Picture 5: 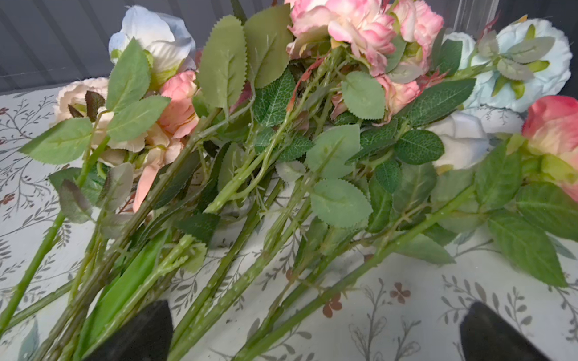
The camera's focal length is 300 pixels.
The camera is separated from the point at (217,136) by 0.235m.
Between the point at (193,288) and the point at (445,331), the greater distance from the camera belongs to the point at (193,288).
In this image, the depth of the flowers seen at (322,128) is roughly 0.225m.
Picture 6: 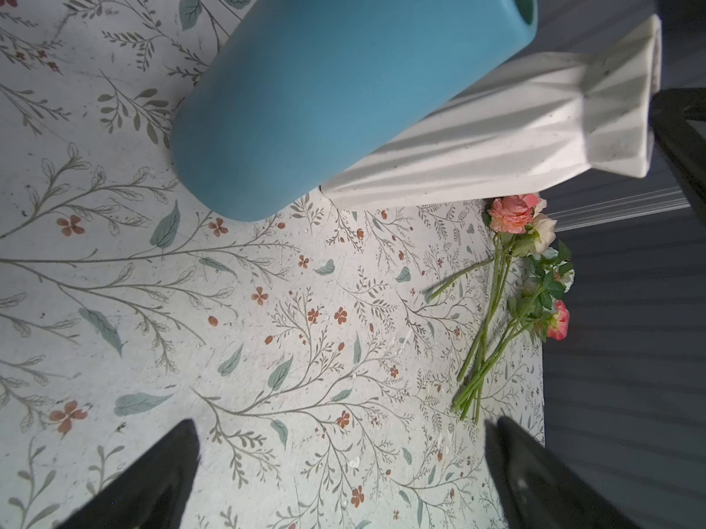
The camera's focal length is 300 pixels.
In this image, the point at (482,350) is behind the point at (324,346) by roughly 0.220m.
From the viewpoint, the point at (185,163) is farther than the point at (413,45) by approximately 0.100m.
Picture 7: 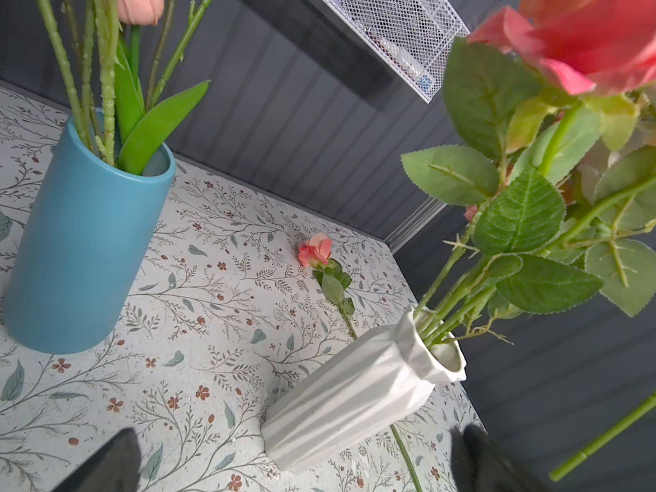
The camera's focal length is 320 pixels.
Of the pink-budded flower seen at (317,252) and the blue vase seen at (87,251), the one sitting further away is the pink-budded flower.
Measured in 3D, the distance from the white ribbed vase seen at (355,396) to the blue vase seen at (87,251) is 0.252m.
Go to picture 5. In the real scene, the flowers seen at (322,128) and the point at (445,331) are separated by 0.146m, point to point.
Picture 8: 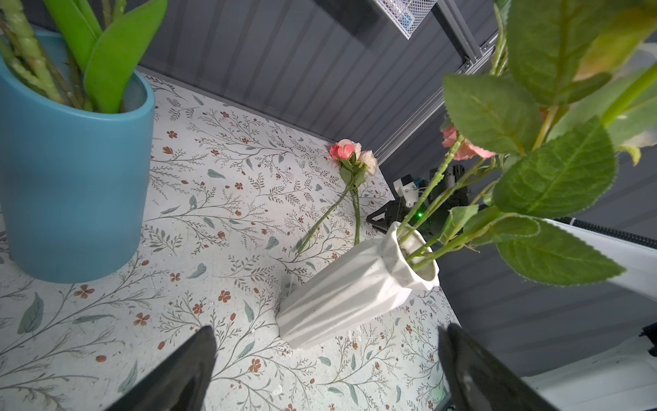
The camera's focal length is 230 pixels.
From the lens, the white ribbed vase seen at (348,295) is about 0.257m away.
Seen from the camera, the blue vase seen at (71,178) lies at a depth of 0.155m.
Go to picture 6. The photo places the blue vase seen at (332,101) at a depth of 0.125m.
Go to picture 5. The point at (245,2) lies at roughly 0.405m from the camera.
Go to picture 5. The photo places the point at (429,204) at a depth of 0.190m.
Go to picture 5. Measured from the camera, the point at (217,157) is 0.215m away.
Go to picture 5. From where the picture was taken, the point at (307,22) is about 0.186m away.
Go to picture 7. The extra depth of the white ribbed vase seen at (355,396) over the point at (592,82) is 0.176m.
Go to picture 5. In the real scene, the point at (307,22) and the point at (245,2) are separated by 0.270m, point to point.
